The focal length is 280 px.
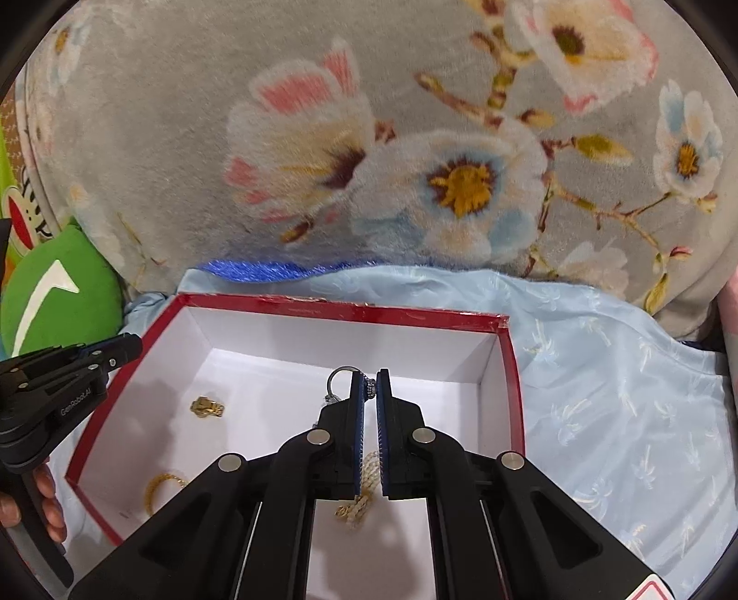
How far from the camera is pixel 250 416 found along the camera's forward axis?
0.824ft

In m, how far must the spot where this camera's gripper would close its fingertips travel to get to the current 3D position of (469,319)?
0.11

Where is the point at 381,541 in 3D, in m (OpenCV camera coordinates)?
(0.008, 0.171, 0.161)

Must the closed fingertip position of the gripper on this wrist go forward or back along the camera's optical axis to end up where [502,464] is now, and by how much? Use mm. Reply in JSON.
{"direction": "back", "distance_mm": 69}

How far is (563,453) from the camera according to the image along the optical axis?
0.625 feet

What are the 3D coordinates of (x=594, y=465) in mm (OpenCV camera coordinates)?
(206, 144, 173)

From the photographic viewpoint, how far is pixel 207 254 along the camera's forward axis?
1.212 ft

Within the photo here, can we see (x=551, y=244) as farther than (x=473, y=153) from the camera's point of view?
Yes

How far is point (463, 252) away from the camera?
1.046ft

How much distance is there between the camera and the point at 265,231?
1.082ft

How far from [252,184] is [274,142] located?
0.06 m

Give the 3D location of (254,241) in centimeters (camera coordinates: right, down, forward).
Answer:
(-15.3, -9.0, 34.8)

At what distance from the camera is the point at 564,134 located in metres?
0.19

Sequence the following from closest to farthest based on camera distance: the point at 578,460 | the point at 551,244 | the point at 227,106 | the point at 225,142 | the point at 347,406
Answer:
the point at 347,406, the point at 578,460, the point at 227,106, the point at 225,142, the point at 551,244

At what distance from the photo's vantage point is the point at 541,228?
0.920 feet

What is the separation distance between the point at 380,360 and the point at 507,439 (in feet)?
0.45

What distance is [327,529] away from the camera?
0.17 meters

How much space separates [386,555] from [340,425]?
162mm

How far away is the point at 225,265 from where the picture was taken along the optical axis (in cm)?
37.1

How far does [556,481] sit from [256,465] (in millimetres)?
244

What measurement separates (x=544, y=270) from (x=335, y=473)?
1.182 ft

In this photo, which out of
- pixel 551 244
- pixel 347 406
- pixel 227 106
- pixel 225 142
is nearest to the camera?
pixel 347 406

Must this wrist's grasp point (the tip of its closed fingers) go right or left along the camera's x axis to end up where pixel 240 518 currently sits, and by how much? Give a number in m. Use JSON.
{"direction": "left", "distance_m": 0.032}

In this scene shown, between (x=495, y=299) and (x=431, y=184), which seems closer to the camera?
(x=431, y=184)

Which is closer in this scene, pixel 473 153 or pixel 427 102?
pixel 427 102

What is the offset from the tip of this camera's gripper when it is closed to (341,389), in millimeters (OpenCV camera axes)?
(-28, 36, 125)

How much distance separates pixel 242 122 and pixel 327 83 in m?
0.10
